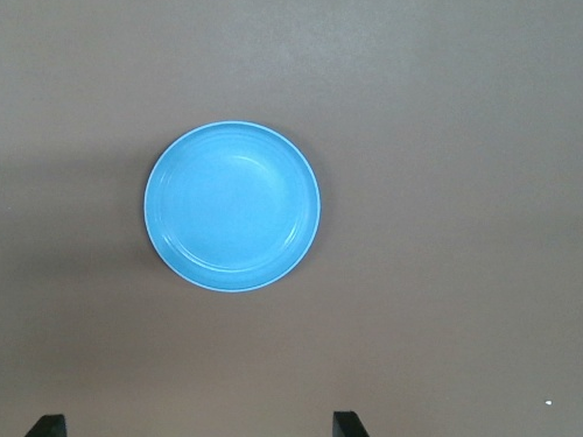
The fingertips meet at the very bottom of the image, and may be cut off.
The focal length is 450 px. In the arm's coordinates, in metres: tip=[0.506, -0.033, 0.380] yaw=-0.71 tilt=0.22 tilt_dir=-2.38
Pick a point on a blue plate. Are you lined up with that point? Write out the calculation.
Blue plate: pixel (232, 191)
Going straight down, the gripper lands at: (225, 199)
Offset right in the picture ≈ 0.008 m
Offset up in the picture ≈ 0.009 m
Picture right, in the arm's axes = (cos(yaw), sin(yaw)) = (cos(-0.71), sin(-0.71)) = (0.758, -0.652)
Picture up, in the arm's axes = (-sin(yaw), cos(yaw)) = (0.652, 0.758)
Move = offset right · picture right + offset up · picture up = 0.008 · (0.758, -0.652) + 0.009 · (0.652, 0.758) = (0.012, 0.002) m
Target = tip + move = (0.506, -0.033) + (0.012, 0.002) = (0.518, -0.031) m
Length of the move = √(0.012² + 0.002²) = 0.012 m
Lined up (within 0.02 m)? 0.012 < 0.02, so yes
